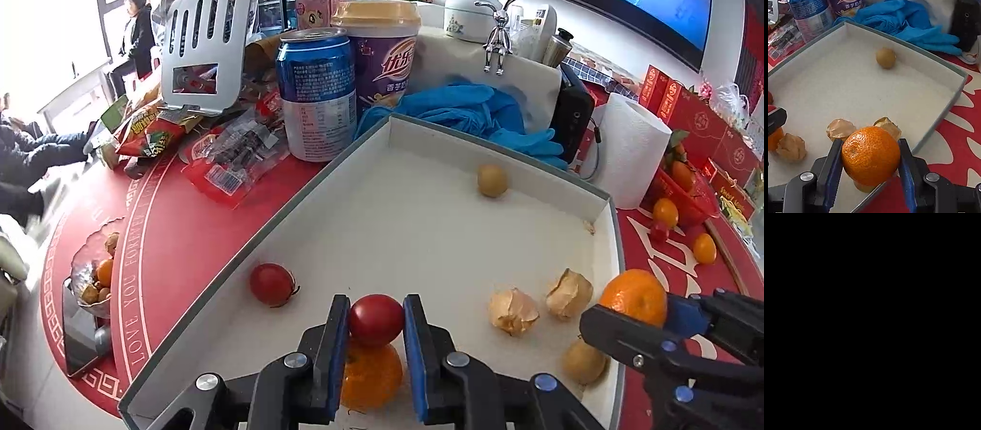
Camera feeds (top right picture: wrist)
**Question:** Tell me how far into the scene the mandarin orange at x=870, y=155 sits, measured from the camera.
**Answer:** ~3.6 in.

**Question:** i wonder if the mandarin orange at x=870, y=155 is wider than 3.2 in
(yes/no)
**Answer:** No.

